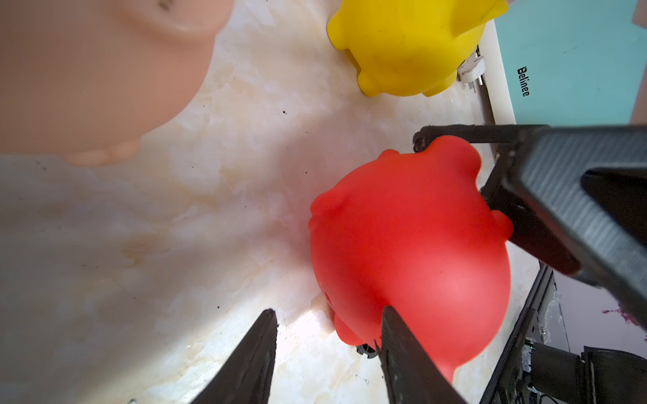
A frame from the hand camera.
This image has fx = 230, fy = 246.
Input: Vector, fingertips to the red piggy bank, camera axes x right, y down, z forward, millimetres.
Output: (35, -34, -1)
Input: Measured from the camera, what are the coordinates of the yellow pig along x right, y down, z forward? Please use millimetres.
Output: (60, -102, 161)
